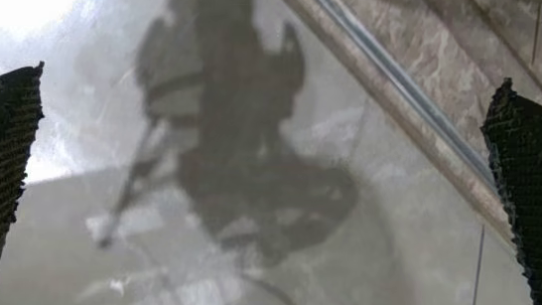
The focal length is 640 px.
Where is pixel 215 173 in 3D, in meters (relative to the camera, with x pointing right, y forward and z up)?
(-0.052, 0.582, -0.018)

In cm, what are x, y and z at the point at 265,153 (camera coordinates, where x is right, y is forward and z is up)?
(-0.7, 59.0, 0.0)

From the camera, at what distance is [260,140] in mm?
586

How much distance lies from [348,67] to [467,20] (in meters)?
0.107

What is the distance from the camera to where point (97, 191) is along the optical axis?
556 mm

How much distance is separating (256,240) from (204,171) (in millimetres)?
86

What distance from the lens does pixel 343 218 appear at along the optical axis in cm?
62.8

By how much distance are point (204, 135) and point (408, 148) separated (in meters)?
0.198

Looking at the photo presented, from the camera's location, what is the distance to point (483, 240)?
675 millimetres

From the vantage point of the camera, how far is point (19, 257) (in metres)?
0.550

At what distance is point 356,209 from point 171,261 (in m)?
0.185

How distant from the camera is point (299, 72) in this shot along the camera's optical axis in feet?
1.903

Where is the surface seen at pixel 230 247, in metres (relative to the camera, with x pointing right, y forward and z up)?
(-0.039, 0.603, -0.089)

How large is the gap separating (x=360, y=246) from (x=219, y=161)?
0.169 meters

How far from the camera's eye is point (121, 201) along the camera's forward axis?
22.19 inches

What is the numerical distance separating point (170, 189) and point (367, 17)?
0.227 m

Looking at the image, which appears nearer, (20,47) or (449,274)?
(20,47)

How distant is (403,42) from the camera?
552mm

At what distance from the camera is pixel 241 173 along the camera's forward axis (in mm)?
589
